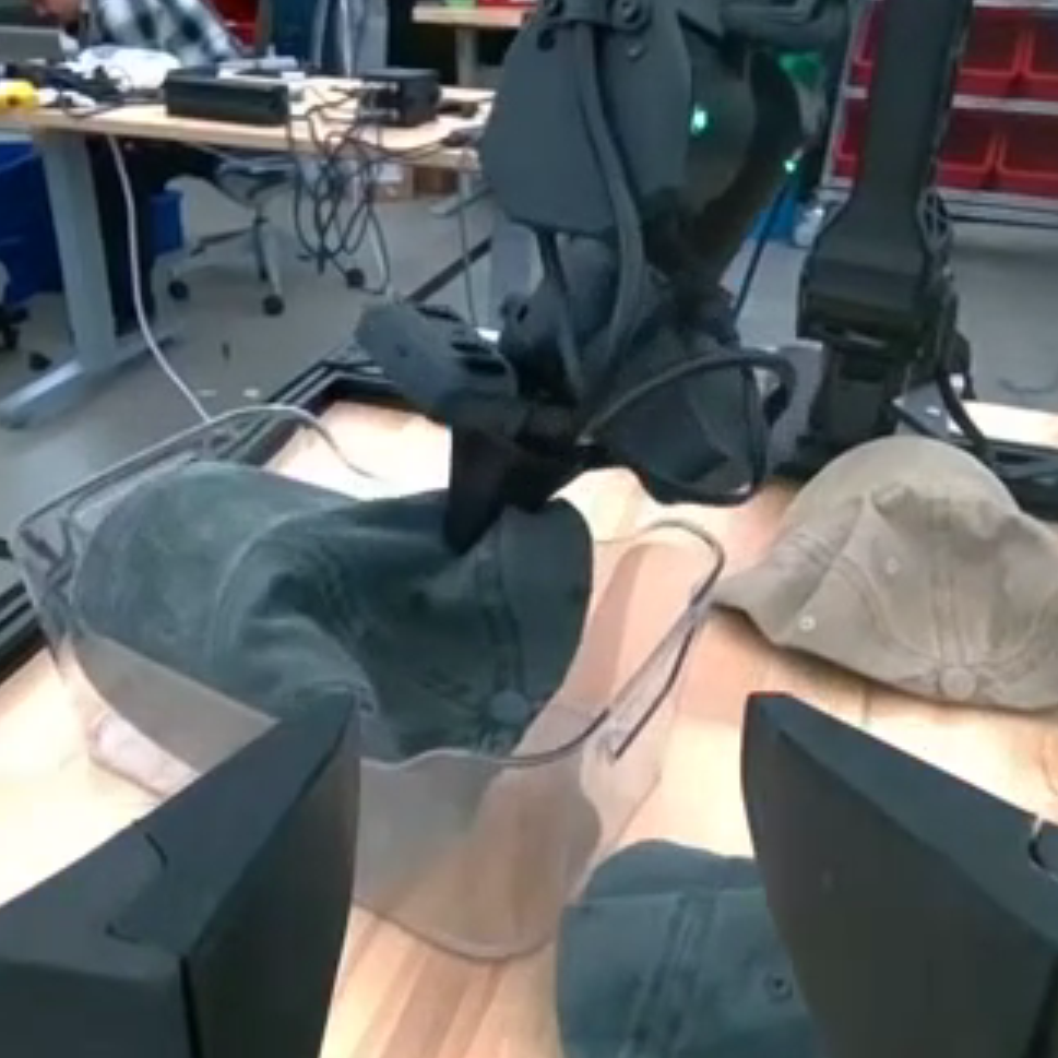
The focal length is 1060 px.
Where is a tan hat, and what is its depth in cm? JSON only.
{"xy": [915, 584], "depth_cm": 54.1}
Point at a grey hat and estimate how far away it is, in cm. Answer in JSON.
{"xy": [689, 1039], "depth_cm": 32.5}
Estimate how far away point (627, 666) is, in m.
0.521
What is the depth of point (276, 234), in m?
3.764
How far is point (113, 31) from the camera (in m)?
2.646
